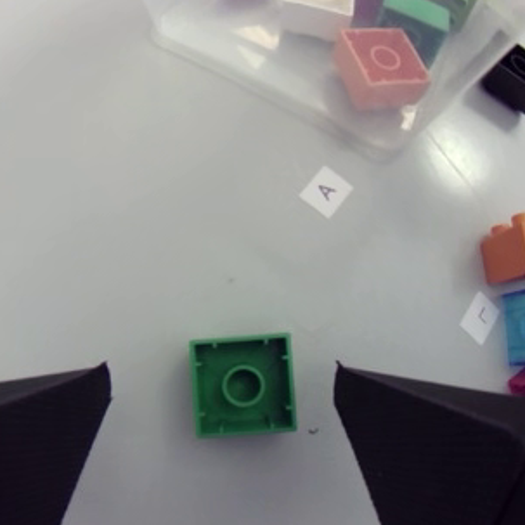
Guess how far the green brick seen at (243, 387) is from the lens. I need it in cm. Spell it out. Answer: Twelve centimetres.
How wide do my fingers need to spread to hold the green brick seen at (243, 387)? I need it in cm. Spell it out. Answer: Three centimetres.
